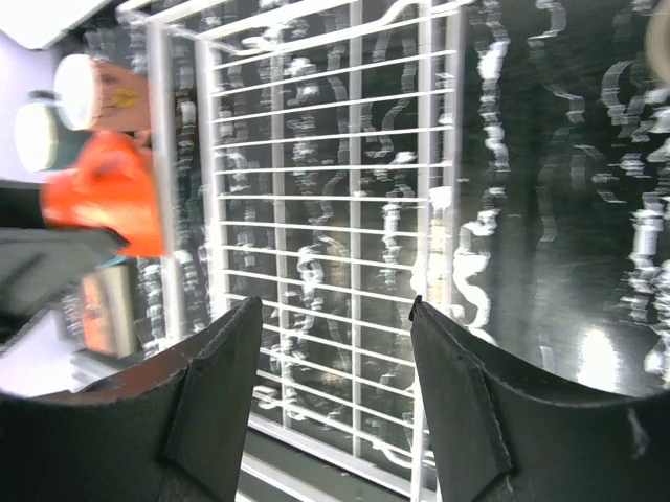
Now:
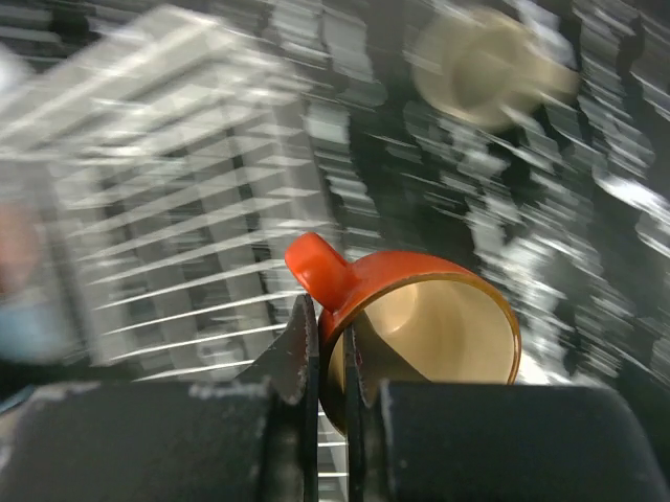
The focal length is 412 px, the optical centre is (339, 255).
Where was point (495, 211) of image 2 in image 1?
out of view
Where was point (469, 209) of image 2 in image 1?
[642, 206]
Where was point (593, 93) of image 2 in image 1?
out of view
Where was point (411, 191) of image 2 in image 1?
[578, 168]
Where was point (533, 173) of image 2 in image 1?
out of view
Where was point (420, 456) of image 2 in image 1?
on the gripper
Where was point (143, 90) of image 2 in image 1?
out of view
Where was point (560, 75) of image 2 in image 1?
out of view
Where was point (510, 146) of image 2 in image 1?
out of view
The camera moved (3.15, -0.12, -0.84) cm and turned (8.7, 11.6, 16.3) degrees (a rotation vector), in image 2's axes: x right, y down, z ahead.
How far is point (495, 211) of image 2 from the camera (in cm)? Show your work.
Match in image 1: out of view, so can't triangulate
Depth ≈ 31.1 cm
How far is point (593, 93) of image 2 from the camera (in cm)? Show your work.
Match in image 1: out of view, so can't triangulate
Depth ≈ 28.1 cm
